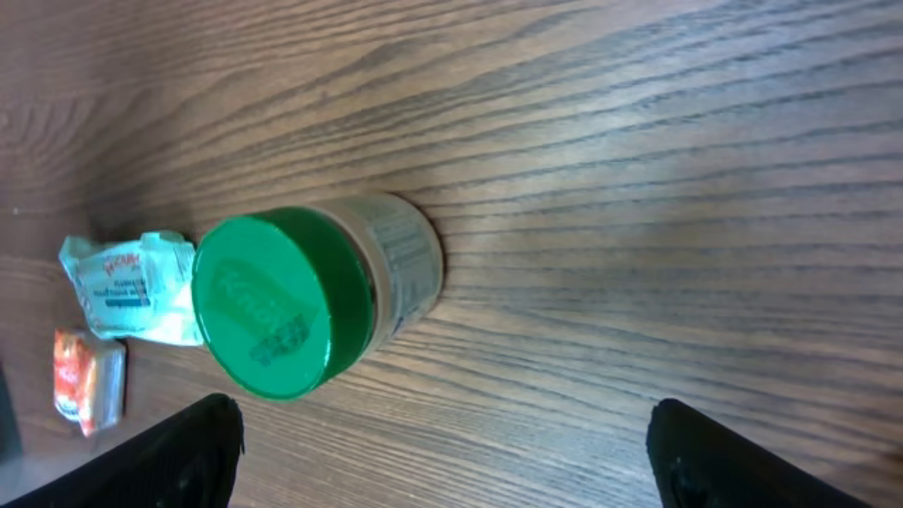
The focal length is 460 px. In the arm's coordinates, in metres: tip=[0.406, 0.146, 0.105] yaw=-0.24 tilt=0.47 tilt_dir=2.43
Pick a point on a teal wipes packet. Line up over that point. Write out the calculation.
Teal wipes packet: at (130, 277)
Spot straight below the gripper: (556, 284)
Offset right in the image ~ -0.260 m
Offset up in the image ~ -0.023 m
Image right, in the arm's axes = (cos(yaw), sin(yaw)) = (cos(-0.24), sin(-0.24)) = (0.971, -0.238)
Image up, in the arm's axes = (-sin(yaw), cos(yaw)) = (0.238, 0.971)
Move = offset right * image right + offset up * image up = -0.260 * (0.971, -0.238) + (-0.023) * (0.238, 0.971) = (-0.258, 0.040) m
Target = tip + move = (0.406, 0.146) + (-0.258, 0.040) = (0.148, 0.186) m
Length of the move = sqrt((-0.258)**2 + 0.040**2) = 0.261 m
Lined up before the move (within 0.02 m)? 0.261 >= 0.02, so no
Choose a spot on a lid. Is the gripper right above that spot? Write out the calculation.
Lid: at (280, 284)
Spot straight below the gripper: (556, 284)
Offset right in the image ~ -0.072 m
Offset up in the image ~ 0.012 m
Image right, in the arm's axes = (cos(yaw), sin(yaw)) = (cos(-0.24), sin(-0.24)) = (0.971, -0.238)
Image up, in the arm's axes = (-sin(yaw), cos(yaw)) = (0.238, 0.971)
Move = offset right * image right + offset up * image up = -0.072 * (0.971, -0.238) + 0.012 * (0.238, 0.971) = (-0.067, 0.029) m
Target = tip + move = (0.406, 0.146) + (-0.067, 0.029) = (0.339, 0.175) m
Length of the move = sqrt((-0.067)**2 + 0.029**2) = 0.073 m
Lined up (within 0.02 m)? 0.073 >= 0.02, so no
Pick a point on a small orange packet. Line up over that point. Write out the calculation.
Small orange packet: at (89, 359)
Spot straight below the gripper: (556, 284)
Offset right in the image ~ -0.330 m
Offset up in the image ~ -0.095 m
Image right, in the arm's axes = (cos(yaw), sin(yaw)) = (cos(-0.24), sin(-0.24)) = (0.971, -0.238)
Image up, in the arm's axes = (-sin(yaw), cos(yaw)) = (0.238, 0.971)
Move = offset right * image right + offset up * image up = -0.330 * (0.971, -0.238) + (-0.095) * (0.238, 0.971) = (-0.343, -0.014) m
Target = tip + move = (0.406, 0.146) + (-0.343, -0.014) = (0.063, 0.132) m
Length of the move = sqrt((-0.343)**2 + (-0.014)**2) = 0.343 m
Lined up before the move (within 0.02 m)? 0.343 >= 0.02, so no
